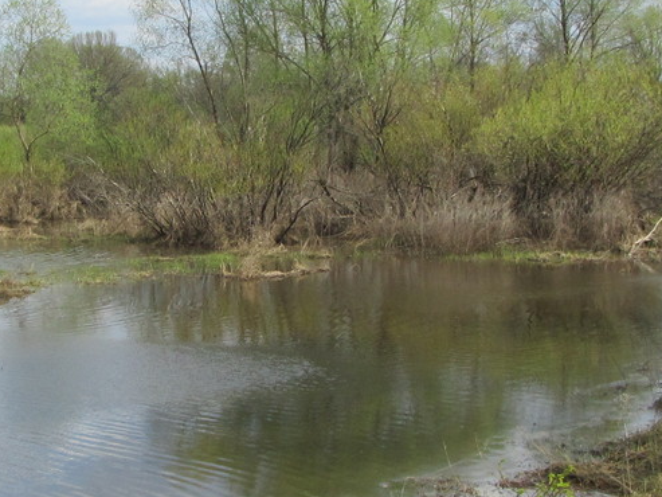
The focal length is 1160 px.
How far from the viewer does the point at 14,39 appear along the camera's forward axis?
3706 cm

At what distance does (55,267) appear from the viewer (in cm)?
2439

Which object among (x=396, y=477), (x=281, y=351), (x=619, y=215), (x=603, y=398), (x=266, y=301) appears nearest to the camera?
(x=396, y=477)

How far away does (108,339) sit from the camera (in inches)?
638

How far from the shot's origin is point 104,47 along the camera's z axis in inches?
1991

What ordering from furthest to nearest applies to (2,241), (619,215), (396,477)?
(2,241) → (619,215) → (396,477)

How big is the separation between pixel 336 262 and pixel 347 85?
581 cm

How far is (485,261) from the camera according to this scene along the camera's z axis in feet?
81.1

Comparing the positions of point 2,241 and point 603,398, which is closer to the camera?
point 603,398

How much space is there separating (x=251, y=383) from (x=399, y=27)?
63.4 ft

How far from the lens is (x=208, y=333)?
55.0ft

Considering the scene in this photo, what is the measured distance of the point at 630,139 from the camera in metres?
25.9

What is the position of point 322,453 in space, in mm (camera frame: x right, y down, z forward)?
(-91, 1834, 10392)

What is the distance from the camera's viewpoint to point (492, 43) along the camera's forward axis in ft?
118

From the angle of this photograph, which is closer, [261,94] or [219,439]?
[219,439]

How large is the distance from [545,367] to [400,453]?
422 cm

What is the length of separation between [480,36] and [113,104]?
38.1ft

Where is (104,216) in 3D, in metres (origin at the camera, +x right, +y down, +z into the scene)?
(-6.51, -0.90, 32.53)

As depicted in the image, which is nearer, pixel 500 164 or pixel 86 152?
pixel 500 164

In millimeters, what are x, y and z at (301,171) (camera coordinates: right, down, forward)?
(-738, -1811, 27046)

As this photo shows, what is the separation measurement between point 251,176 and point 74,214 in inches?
362

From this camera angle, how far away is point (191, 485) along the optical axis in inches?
371

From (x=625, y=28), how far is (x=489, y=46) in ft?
20.5
